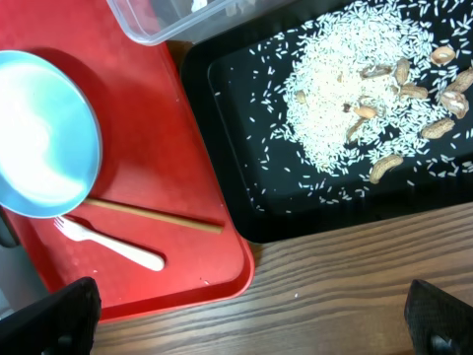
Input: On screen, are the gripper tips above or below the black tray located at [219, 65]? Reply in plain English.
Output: In the image, the gripper tips are below the black tray located at [219, 65].
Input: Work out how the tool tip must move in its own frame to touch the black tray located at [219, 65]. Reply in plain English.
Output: The TCP reaches the black tray after a tool-frame translation of 3.3 centimeters to the left, 4.2 centimeters up and 24.5 centimeters forward.
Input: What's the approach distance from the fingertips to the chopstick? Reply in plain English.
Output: The remaining forward travel before the fingers are even with the chopstick is 23.5 centimeters.
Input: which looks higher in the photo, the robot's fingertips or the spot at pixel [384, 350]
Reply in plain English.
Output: In the photo, the robot's fingertips appear higher than the spot at pixel [384, 350].
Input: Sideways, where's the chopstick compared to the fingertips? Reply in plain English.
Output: The lateral shift required before the jaws line up with the chopstick is 8.9 centimeters to the left.
